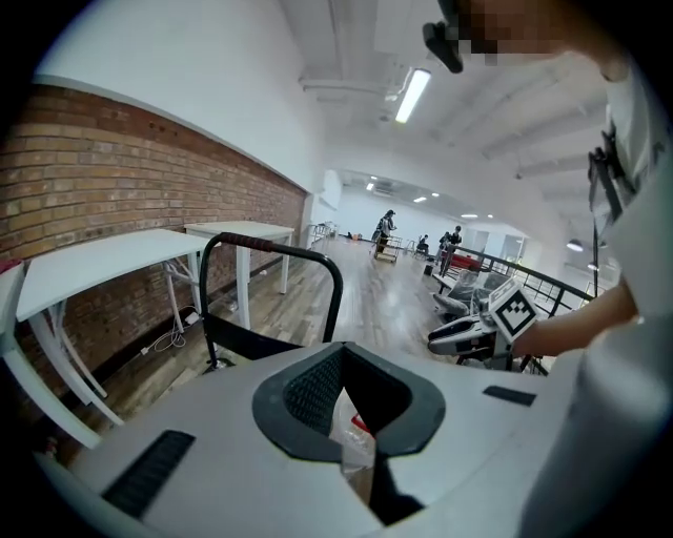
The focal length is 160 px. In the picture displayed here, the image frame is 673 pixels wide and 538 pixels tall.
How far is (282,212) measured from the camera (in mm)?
2434

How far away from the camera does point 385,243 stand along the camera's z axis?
4711 millimetres

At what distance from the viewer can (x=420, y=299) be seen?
2326 millimetres

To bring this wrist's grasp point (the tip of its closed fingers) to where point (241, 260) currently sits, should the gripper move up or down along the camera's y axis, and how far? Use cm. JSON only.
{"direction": "up", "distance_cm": 10.3}

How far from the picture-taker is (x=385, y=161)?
2.990 meters

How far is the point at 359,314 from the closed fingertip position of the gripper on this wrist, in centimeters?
162.5

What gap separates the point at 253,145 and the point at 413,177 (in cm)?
318.5

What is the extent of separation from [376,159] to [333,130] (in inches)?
46.20

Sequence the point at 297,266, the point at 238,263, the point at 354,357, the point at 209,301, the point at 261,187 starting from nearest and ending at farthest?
the point at 354,357 → the point at 238,263 → the point at 209,301 → the point at 261,187 → the point at 297,266

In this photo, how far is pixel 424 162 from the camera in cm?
289.8

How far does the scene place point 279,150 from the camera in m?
1.553

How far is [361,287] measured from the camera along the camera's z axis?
7.851 feet

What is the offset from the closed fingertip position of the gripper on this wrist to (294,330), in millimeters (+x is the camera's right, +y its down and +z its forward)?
(-380, 464, 1127)

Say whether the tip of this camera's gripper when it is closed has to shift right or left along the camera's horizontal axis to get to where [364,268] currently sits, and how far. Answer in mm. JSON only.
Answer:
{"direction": "right", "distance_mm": 521}

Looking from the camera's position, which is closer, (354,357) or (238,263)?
(354,357)

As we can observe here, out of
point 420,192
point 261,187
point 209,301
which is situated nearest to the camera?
point 209,301

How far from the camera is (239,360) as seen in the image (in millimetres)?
825

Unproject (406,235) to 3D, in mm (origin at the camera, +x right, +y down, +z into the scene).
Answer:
(2279, -1110, 5148)

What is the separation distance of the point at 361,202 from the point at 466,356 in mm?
5408

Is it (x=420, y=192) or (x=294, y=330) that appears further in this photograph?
(x=420, y=192)

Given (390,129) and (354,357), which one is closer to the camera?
(354,357)

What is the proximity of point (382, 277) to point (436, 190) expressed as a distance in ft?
7.791

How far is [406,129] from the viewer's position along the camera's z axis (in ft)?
8.864

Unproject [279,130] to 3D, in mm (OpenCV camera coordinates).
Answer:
(-688, -1562, 1399)

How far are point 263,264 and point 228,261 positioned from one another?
0.741 metres

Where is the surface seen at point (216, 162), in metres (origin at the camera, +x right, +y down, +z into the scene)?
(-0.995, -0.854, 0.940)

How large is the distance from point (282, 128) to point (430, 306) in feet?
10.110
